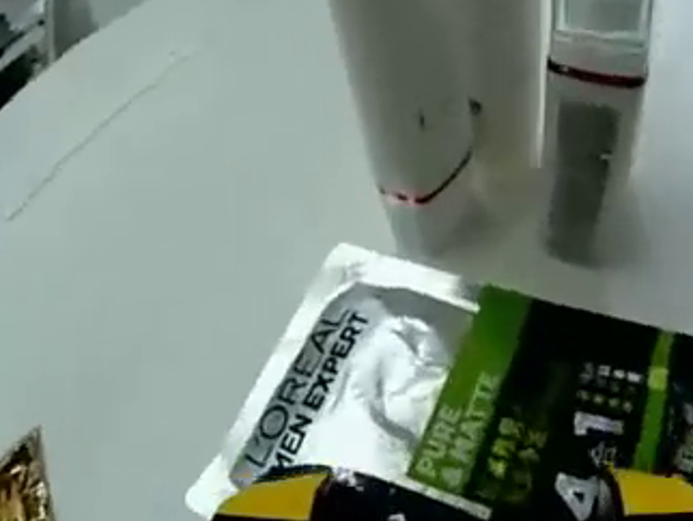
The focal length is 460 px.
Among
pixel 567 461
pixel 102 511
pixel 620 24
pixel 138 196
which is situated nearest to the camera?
pixel 620 24

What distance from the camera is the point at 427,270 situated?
0.566ft

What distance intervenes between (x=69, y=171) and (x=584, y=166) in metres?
0.391

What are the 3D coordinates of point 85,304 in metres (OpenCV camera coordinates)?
(-0.149, 0.023, 0.224)

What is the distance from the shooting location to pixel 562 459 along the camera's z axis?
4.51 inches

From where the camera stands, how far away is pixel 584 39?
0.093 meters

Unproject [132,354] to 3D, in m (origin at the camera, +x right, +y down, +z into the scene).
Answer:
(-0.101, 0.041, 0.192)

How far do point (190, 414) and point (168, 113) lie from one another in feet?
0.880

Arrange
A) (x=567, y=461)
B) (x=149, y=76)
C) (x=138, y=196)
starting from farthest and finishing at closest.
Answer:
(x=149, y=76) > (x=138, y=196) > (x=567, y=461)

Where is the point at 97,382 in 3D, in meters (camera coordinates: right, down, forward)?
(-0.121, 0.055, 0.189)

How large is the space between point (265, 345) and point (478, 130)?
4.65 inches

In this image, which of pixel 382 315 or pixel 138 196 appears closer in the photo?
pixel 382 315

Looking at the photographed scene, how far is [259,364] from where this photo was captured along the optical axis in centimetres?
17.0

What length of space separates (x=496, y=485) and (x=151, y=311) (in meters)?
0.169

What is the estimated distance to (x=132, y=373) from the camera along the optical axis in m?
0.186

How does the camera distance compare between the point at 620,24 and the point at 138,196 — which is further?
the point at 138,196

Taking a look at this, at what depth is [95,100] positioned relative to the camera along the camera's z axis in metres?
0.447

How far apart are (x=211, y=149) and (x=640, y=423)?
0.898ft

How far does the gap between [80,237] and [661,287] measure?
1.065ft

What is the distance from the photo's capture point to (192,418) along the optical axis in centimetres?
16.3

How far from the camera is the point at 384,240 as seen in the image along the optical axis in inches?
7.56

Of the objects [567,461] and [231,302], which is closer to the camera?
[567,461]

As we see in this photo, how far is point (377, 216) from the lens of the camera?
0.666ft
